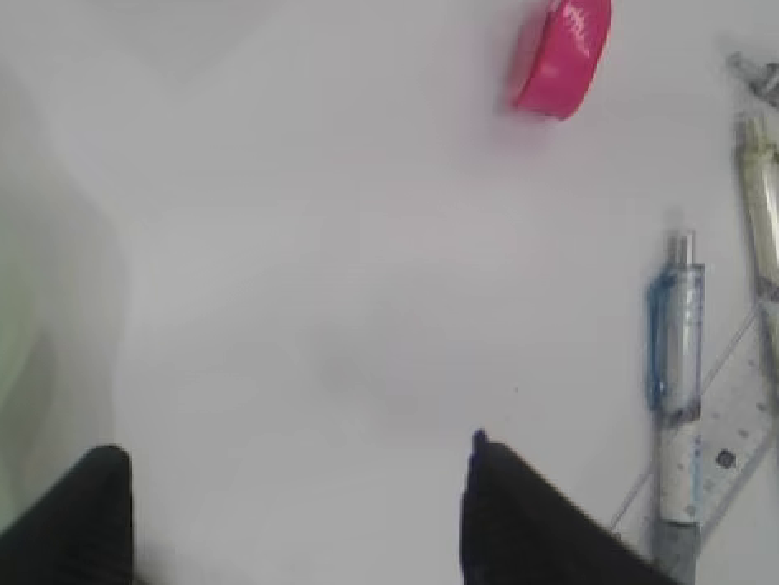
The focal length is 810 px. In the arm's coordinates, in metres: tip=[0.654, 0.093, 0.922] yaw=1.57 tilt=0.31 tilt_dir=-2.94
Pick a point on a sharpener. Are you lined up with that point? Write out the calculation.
Sharpener: pixel (558, 47)
Going straight down, the gripper lands at: (320, 354)
Error right in the picture ≈ 0.069 m
Error up in the picture ≈ 0.096 m
Picture right, in the arm's axes = (cos(yaw), sin(yaw)) = (cos(1.57), sin(1.57)) = (0.001, 1.000)
Picture up, in the arm's axes = (-sin(yaw), cos(yaw)) = (-1.000, 0.001)
Move = error right × picture right + error up × picture up = 0.069 × (0.001, 1.000) + 0.096 × (-1.000, 0.001) = (-0.096, 0.069) m
Target = tip + move = (0.654, 0.093) + (-0.096, 0.069) = (0.558, 0.162) m
Length of the move = √((-0.096)² + 0.069²) = 0.118 m
Lined up (within 0.02 m)? 0.118 ≥ 0.02, so no
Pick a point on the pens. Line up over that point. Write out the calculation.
Pens: pixel (677, 367)
Going straight down, the gripper lands at: (320, 354)
Error right in the picture ≈ 0.116 m
Error up in the picture ≈ -0.001 m
Picture right, in the arm's axes = (cos(yaw), sin(yaw)) = (cos(1.57), sin(1.57)) = (0.001, 1.000)
Picture up, in the arm's axes = (-sin(yaw), cos(yaw)) = (-1.000, 0.001)
Move = error right × picture right + error up × picture up = 0.116 × (0.001, 1.000) + (-0.001) × (-1.000, 0.001) = (0.001, 0.116) m
Target = tip + move = (0.654, 0.093) + (0.001, 0.116) = (0.655, 0.209) m
Length of the move = √(0.001² + 0.116²) = 0.116 m
Already lined up (within 0.02 m)? 0.116 ≥ 0.02, so no
